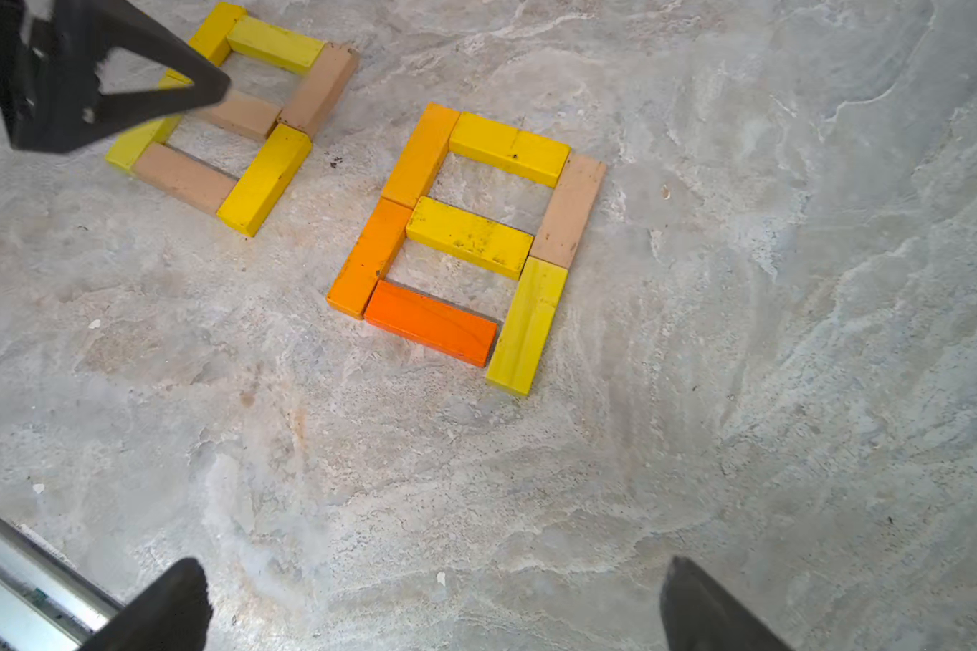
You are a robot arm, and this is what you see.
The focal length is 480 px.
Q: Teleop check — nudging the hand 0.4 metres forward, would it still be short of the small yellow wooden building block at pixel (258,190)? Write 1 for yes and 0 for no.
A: 0
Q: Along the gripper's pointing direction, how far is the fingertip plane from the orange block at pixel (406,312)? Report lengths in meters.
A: roughly 0.235 metres
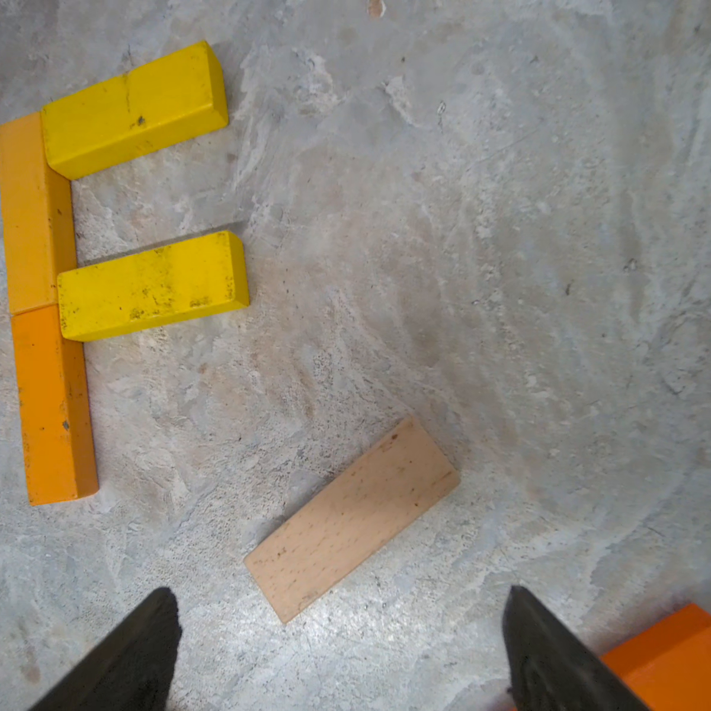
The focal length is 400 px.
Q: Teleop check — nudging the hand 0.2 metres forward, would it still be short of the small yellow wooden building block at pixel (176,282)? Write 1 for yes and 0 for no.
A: 0
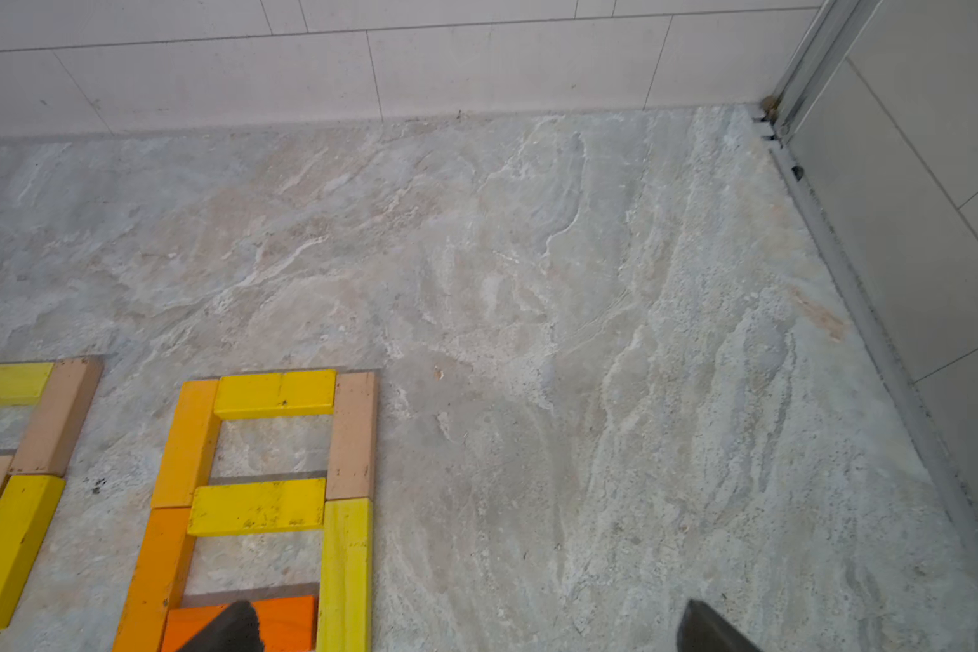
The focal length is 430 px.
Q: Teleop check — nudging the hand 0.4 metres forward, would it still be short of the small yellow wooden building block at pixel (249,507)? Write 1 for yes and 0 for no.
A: 0
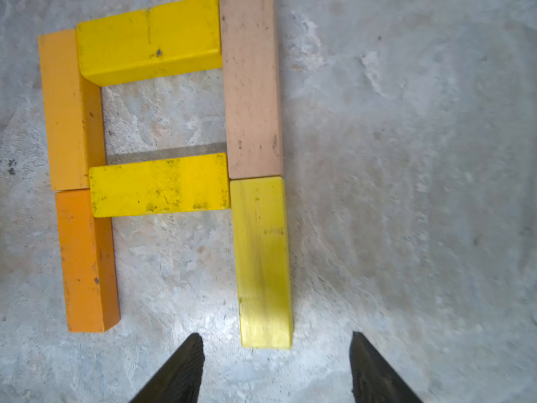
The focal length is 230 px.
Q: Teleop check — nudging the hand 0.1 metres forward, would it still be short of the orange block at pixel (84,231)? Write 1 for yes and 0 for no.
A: 0
